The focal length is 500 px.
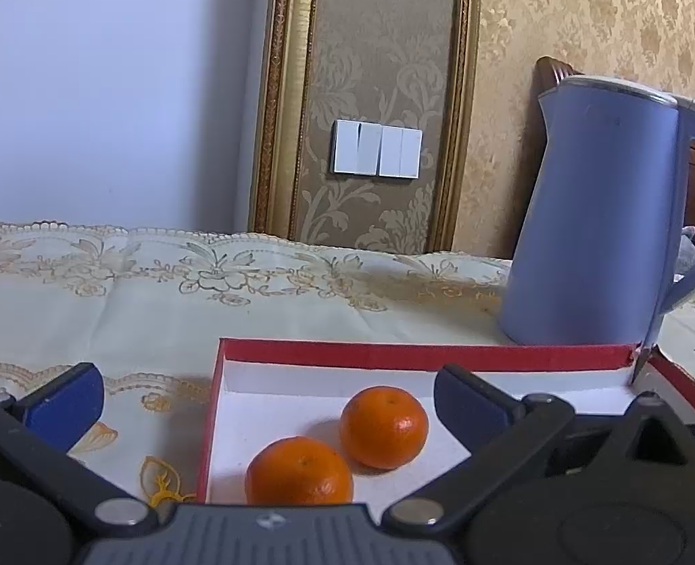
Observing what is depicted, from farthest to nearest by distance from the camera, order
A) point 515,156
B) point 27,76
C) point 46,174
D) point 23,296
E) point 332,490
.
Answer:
point 515,156, point 46,174, point 27,76, point 23,296, point 332,490

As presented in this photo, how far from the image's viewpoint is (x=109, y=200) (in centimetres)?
79.2

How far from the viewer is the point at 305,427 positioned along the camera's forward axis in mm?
270

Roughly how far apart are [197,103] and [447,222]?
526 mm

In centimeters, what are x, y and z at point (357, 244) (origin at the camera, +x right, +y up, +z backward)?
(1.8, 6.9, -92.8)

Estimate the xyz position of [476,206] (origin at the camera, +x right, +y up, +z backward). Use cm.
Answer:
(28.8, 16.2, -107.7)

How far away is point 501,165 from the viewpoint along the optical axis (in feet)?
3.53

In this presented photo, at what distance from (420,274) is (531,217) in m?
0.16

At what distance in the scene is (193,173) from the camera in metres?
0.84

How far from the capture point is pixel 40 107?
0.68 m

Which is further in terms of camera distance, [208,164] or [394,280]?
[208,164]

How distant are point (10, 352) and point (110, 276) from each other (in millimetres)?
154

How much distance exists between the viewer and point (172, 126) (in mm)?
795

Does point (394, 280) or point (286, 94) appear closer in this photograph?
point (394, 280)

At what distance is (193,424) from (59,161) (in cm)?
67.8

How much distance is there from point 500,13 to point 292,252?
0.78 m

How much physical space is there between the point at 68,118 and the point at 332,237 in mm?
509

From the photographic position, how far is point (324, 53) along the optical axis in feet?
2.54

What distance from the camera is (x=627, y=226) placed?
354mm

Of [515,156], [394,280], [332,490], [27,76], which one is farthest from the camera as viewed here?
[515,156]

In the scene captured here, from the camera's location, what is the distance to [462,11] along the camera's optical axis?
84.7cm

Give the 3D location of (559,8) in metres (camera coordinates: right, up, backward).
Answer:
(0.543, 0.642, -1.017)

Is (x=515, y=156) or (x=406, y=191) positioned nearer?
(x=406, y=191)
